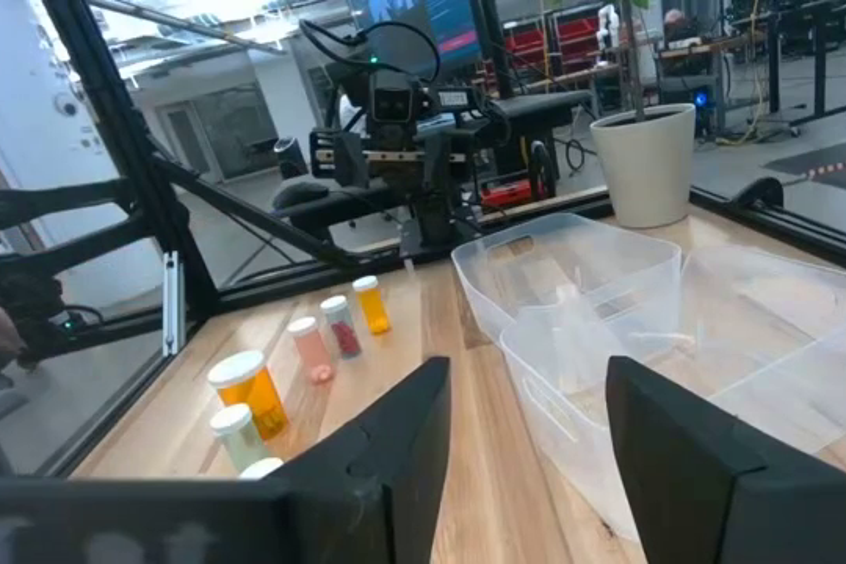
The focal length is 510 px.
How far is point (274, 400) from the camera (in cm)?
43.1
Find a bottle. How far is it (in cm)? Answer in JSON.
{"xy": [365, 284], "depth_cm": 54.7}
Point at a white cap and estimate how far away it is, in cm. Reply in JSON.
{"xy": [237, 368], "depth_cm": 41.3}
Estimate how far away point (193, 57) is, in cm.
429.3
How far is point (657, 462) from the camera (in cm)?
8.1
